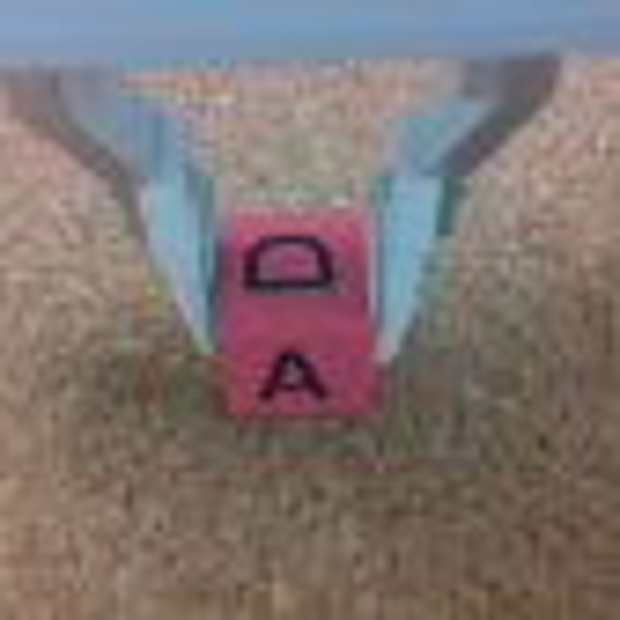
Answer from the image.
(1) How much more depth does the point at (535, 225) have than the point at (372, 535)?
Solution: Seen from the camera, the point at (535, 225) lies further off than the point at (372, 535) by about 5.4 centimeters.
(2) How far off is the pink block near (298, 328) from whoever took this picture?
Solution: The camera sees the pink block near (298, 328) at a depth of 17.3 centimeters.
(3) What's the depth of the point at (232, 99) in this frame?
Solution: From the lens, the point at (232, 99) is about 26.3 centimeters away.
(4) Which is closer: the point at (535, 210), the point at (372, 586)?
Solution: Between the point at (535, 210) and the point at (372, 586), the one closer to the camera is the point at (372, 586).
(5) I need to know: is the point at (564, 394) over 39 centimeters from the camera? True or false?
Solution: false
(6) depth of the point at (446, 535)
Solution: Along the camera's viewing axis, the point at (446, 535) is 17.3 centimeters out.
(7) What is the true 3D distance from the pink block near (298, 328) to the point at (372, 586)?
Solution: As the crow flies, the pink block near (298, 328) to the point at (372, 586) is 5.8 centimeters.
